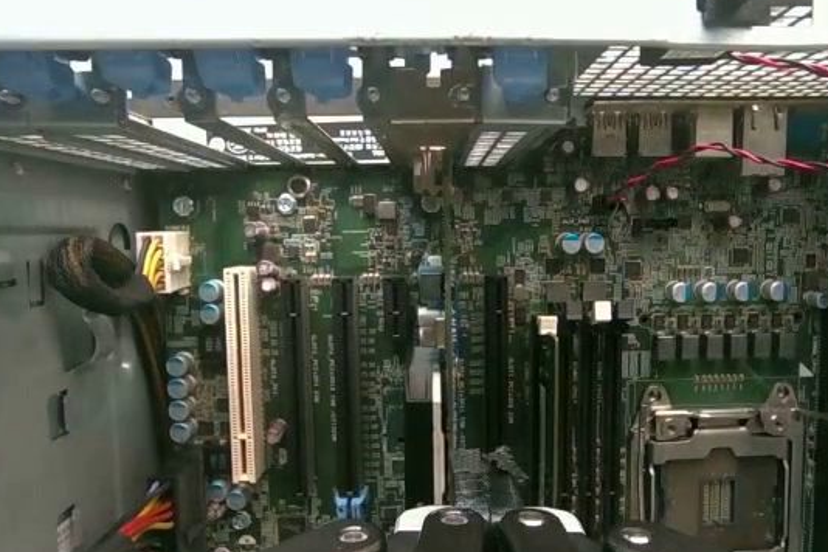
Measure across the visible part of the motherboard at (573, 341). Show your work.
Actual size ≈ 27.3 cm
Opposite edges: (168, 339), (820, 343)
Size in the image = √((820 - 168)² + (343 - 339)²) = 652 px
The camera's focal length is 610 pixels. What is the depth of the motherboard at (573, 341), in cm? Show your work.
Distance from the camera = focal length · actual size / size in the image = 610 · 27.3 / 652 = 25.5 cm
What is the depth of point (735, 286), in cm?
25.0
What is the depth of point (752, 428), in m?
0.258
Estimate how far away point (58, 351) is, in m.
0.191
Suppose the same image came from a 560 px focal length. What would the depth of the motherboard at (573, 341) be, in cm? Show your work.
Distance from the camera = focal length · actual size / size in the image = 560 · 27.3 / 652 = 23.4 cm
